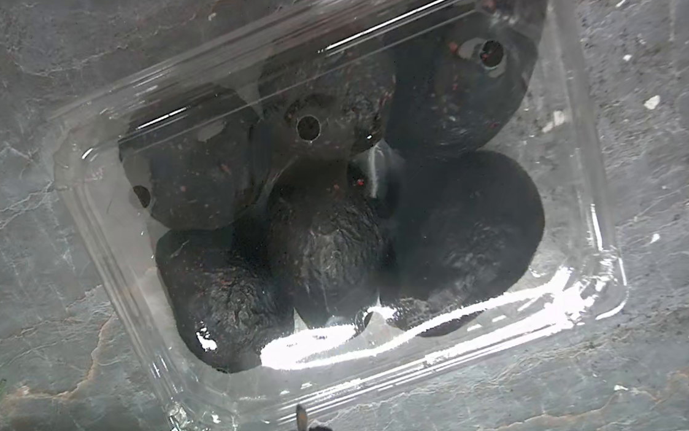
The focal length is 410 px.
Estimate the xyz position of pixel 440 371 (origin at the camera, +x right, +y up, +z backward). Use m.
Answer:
(0.056, -0.088, -0.251)

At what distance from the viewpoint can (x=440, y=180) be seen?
17.3 centimetres

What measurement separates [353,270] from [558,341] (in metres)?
0.161

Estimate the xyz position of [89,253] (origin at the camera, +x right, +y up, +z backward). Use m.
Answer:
(-0.149, -0.020, -0.226)

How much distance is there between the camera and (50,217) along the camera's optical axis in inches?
8.68

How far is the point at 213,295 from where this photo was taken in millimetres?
173

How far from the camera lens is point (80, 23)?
204 mm

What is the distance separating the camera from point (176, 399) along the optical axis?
24.5 centimetres

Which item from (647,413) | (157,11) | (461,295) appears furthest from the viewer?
(647,413)

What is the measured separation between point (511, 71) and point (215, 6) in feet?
0.484

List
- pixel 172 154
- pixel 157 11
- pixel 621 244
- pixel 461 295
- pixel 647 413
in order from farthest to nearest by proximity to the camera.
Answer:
pixel 647 413 > pixel 621 244 > pixel 157 11 > pixel 461 295 > pixel 172 154

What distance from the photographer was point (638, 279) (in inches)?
9.95

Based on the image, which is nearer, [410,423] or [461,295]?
[461,295]

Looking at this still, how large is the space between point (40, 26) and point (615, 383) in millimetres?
379

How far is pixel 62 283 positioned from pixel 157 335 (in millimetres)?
62

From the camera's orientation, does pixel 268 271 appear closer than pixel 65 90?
Yes

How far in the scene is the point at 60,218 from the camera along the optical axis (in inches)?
8.70

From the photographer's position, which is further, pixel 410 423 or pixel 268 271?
pixel 410 423

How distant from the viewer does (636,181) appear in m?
0.241

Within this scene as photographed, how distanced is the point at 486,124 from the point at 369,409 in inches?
6.96

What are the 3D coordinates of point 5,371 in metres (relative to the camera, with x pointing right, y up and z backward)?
(-0.212, -0.091, -0.235)

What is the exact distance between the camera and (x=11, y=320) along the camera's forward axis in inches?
9.04
